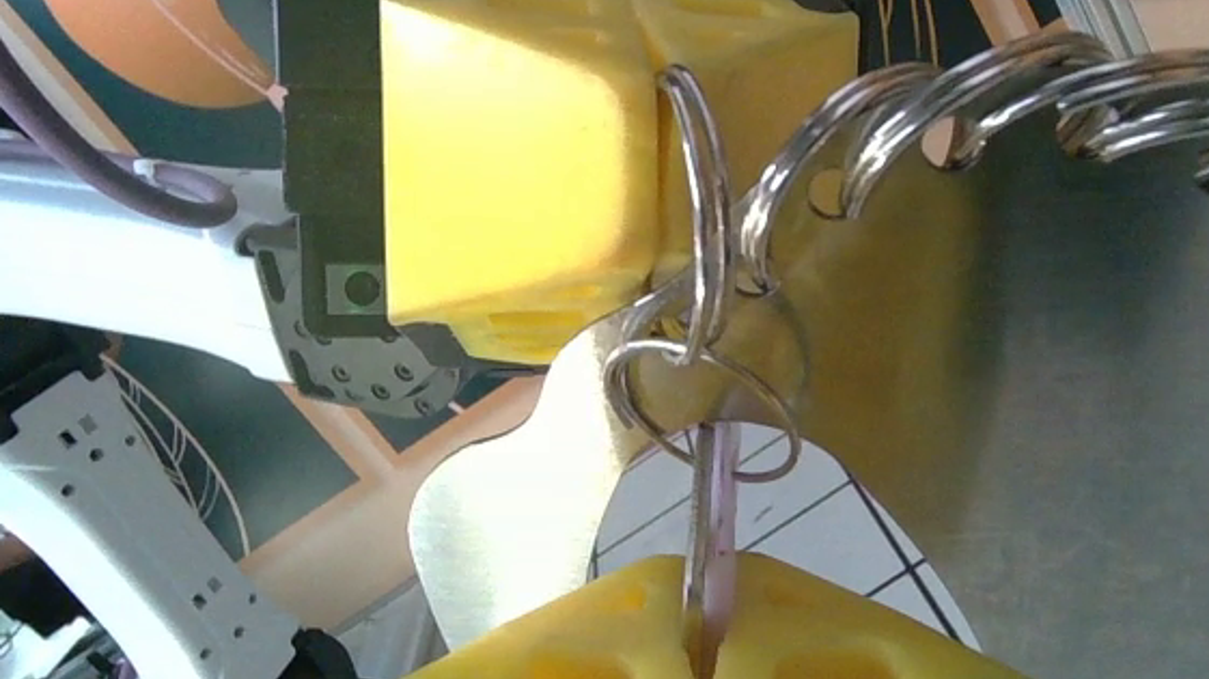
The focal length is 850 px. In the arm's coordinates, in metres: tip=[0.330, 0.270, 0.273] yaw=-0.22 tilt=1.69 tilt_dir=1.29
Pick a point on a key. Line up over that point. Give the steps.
Key: pixel (718, 520)
Going straight down, the gripper lands at: (707, 605)
Offset right in the picture ≈ 0.009 m
Offset up in the picture ≈ -0.009 m, after correcting for the viewing angle (in raw pixels, the point is above the landing spot)
Picture right, in the arm's axes = (cos(yaw), sin(yaw)) = (cos(-0.22), sin(-0.22)) = (0.976, -0.218)
Picture up, in the arm's axes = (-sin(yaw), cos(yaw)) = (0.218, 0.976)
Move = offset right · picture right + offset up · picture up = 0.009 · (0.976, -0.218) + (-0.009) · (0.218, 0.976) = (0.007, -0.011) m
New position = tip + move = (0.330, 0.270) + (0.007, -0.011) = (0.337, 0.259) m
Length of the move = √(0.007² + (-0.011)²) = 0.013 m
Lined up before the move (within 0.02 m)? 0.013 < 0.02, so yes
